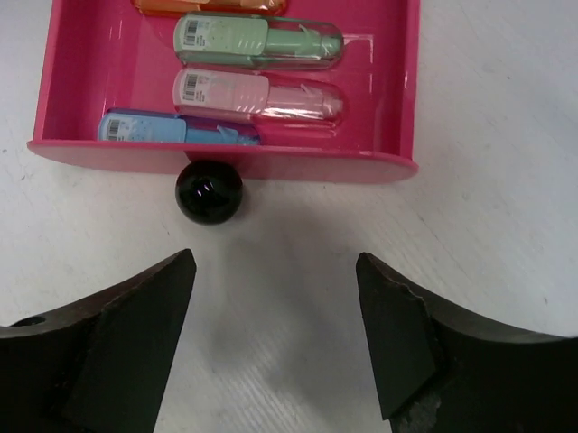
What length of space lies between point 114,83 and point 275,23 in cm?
9.6

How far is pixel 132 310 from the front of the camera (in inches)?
3.66

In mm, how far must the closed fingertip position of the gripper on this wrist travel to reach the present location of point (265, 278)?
27

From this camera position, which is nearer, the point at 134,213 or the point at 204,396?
the point at 204,396

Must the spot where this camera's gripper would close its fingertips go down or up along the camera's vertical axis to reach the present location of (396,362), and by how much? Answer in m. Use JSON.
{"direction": "down", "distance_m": 0.023}

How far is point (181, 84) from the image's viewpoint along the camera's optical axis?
174 millimetres

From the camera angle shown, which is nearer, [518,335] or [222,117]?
[518,335]

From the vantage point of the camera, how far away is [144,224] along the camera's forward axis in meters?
0.188

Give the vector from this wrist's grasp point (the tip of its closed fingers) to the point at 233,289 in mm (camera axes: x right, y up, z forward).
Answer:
(-21, -17, 26)

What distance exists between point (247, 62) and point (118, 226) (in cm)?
11.0

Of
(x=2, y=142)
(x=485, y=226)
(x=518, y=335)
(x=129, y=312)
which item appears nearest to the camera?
(x=518, y=335)

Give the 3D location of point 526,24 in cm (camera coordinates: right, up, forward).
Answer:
(11.9, 9.9, 17.5)

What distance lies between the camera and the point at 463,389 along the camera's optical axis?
0.205ft

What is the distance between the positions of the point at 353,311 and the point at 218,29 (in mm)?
152

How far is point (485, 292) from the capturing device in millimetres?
158

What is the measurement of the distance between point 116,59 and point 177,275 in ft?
0.459

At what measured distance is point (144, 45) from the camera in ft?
0.646

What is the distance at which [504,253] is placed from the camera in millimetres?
160

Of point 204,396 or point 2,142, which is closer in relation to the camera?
point 204,396

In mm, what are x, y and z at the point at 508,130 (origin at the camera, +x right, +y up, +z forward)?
(105, 44, 168)

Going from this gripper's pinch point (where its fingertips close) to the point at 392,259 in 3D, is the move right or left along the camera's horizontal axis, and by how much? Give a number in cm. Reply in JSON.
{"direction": "right", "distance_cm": 5.5}

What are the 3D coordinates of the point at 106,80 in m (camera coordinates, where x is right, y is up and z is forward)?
(-0.101, 0.078, 0.192)

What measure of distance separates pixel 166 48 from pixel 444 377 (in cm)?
20.5

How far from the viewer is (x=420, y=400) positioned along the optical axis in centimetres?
8.2

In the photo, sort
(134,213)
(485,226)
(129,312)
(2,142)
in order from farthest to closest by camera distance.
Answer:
(2,142)
(134,213)
(485,226)
(129,312)

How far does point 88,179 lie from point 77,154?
0.038m

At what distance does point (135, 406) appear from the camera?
0.096 metres
